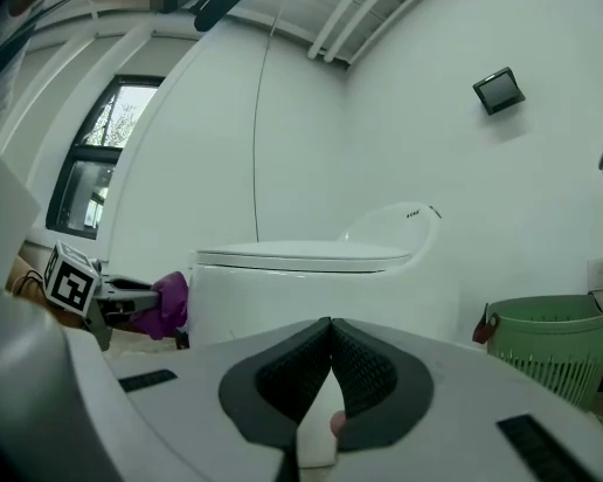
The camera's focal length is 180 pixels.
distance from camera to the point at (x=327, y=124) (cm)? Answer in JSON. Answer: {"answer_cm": 134.3}
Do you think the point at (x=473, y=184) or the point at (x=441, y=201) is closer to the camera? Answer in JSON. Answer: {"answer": "point at (x=473, y=184)"}
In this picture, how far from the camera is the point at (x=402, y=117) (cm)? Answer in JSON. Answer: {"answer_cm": 82.7}
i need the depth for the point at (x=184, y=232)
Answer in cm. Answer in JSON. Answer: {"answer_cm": 90.4}
